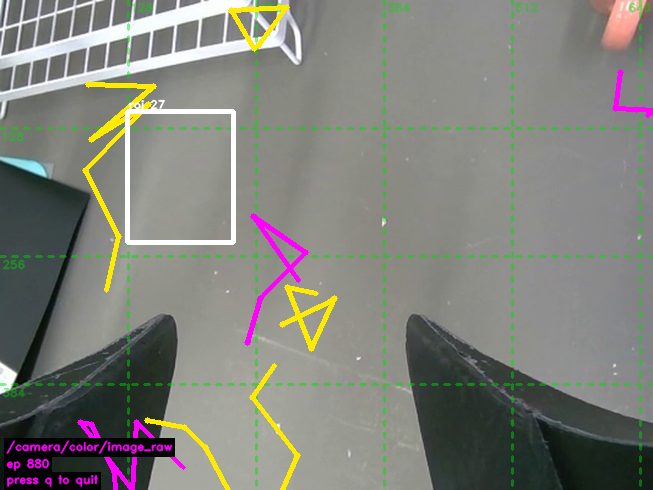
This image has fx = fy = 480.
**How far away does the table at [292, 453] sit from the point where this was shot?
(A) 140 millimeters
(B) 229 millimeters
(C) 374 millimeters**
(C)

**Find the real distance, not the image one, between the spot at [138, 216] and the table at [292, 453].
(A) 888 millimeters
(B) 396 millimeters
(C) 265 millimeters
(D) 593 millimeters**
(C)

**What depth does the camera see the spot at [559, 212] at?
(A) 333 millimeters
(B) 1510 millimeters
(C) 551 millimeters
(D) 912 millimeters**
(A)

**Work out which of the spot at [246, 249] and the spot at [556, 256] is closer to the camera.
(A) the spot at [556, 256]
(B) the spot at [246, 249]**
(A)

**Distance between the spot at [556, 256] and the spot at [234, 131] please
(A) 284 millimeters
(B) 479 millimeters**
(A)

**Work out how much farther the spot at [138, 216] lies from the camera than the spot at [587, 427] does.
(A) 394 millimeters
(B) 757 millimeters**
(A)

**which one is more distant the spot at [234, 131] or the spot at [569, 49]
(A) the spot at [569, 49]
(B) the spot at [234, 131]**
(B)

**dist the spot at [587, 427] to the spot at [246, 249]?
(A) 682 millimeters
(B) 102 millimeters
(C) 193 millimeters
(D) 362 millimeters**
(D)

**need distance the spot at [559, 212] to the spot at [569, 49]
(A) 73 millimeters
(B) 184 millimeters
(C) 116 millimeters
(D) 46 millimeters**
(C)

